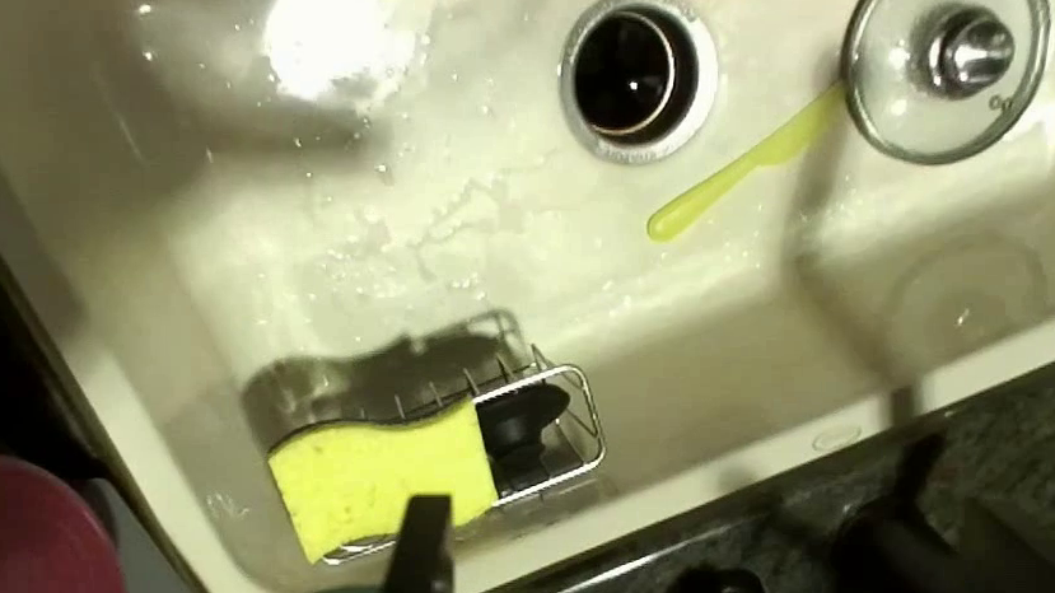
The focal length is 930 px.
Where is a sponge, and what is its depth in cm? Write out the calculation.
Position in the image: (349, 467)
Edges: (284, 501), (484, 452)
Apparent span = √((484 - 284)² + (501 - 452)²) = 206 px
Actual span ≈ 11.3 cm
Depth = focal length × actual span / apparent span = 930 × 11.3 / 206 = 51.0 cm
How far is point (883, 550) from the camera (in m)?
0.516
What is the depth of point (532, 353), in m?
0.687
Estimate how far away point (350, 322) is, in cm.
64.9
